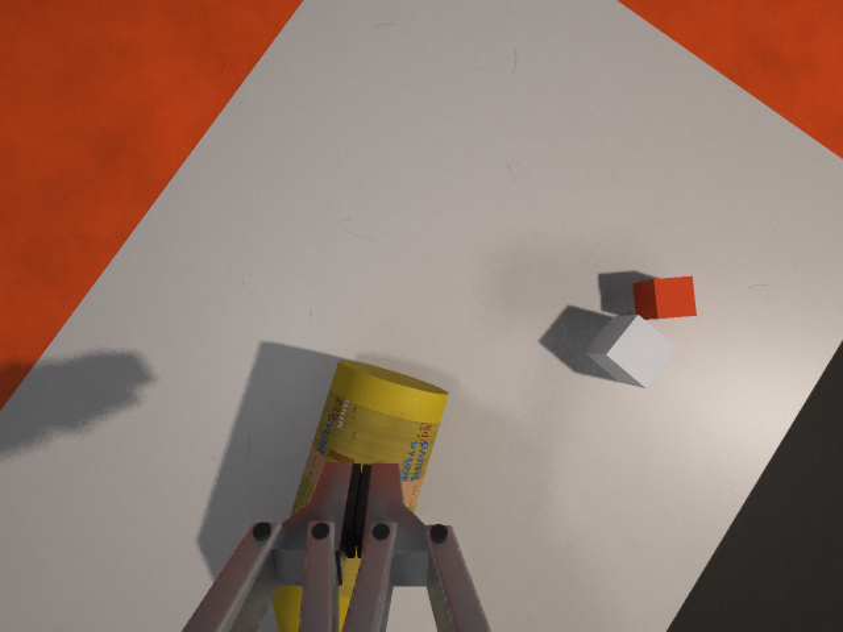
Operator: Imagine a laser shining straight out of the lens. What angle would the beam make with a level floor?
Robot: about 86°
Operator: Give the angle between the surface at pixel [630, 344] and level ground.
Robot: about 0°
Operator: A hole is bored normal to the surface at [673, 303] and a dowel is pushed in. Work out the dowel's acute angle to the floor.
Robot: about 90°
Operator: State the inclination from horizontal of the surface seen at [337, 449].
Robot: about 31°
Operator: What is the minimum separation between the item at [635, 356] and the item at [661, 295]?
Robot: about 8 mm
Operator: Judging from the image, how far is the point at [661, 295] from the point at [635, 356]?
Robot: about 40 mm
